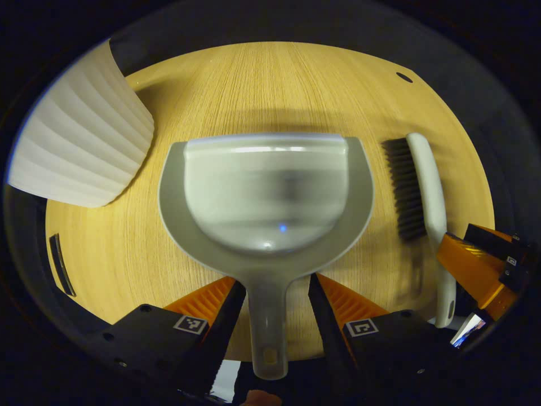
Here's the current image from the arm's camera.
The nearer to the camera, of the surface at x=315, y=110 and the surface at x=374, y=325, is the surface at x=374, y=325.
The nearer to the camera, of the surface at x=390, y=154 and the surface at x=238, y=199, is the surface at x=238, y=199.
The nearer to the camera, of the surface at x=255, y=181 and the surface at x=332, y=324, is the surface at x=332, y=324.
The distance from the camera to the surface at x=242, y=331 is 0.15 metres.
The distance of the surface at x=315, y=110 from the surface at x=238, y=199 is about 0.18 metres.
